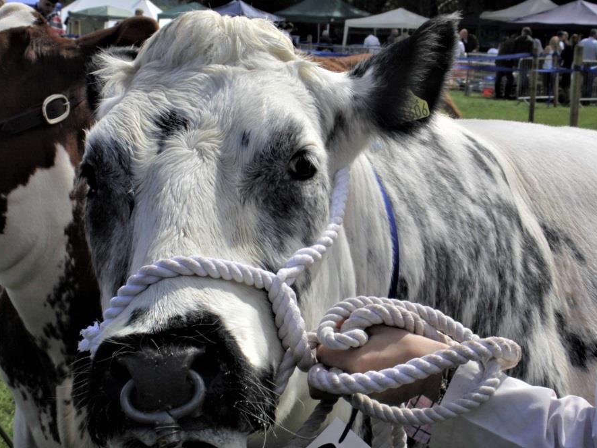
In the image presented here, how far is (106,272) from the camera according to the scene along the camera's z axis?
196 centimetres

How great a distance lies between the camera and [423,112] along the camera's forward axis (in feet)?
7.43

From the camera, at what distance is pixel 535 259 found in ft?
8.78

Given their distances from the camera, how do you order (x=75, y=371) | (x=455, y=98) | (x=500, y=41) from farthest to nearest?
(x=500, y=41) → (x=455, y=98) → (x=75, y=371)

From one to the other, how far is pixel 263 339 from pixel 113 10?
26812mm

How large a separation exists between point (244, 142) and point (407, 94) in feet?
1.94

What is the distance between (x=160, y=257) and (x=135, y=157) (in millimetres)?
342

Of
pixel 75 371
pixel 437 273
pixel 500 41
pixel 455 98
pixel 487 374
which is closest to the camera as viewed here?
pixel 487 374

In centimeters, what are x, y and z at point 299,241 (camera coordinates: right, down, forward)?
(0, 4, 188)

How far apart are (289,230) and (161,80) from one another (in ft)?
1.72

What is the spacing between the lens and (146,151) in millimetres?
1855

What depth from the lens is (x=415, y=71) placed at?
222 centimetres

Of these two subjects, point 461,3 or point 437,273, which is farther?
point 461,3

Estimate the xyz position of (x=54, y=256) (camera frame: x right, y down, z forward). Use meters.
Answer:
(-0.99, 0.13, 3.32)

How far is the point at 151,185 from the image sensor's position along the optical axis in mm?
1786

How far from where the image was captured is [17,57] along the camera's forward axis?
11.0 feet

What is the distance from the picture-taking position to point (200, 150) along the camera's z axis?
71.1 inches

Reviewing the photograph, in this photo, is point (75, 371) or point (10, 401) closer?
point (75, 371)

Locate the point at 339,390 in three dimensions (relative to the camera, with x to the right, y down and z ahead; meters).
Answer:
(0.07, 0.30, 1.47)

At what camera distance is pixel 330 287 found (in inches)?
80.2

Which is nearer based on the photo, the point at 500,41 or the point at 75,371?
the point at 75,371

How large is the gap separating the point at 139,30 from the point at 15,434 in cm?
184

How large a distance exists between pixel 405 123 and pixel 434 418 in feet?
3.31
